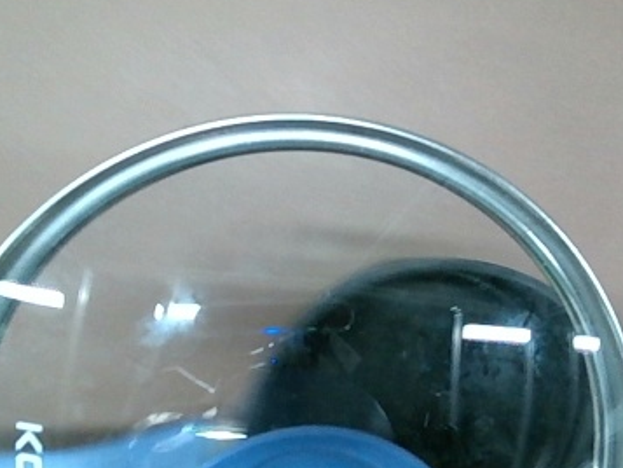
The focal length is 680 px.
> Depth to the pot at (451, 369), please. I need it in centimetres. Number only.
19.7
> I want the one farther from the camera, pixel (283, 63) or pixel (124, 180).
pixel (283, 63)
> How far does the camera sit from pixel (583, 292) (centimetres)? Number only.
17.7
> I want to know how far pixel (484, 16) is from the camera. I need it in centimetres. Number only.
34.3
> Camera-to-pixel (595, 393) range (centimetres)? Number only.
18.1
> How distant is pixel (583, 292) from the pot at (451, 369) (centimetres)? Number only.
4.5
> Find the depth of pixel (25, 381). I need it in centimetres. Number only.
29.3
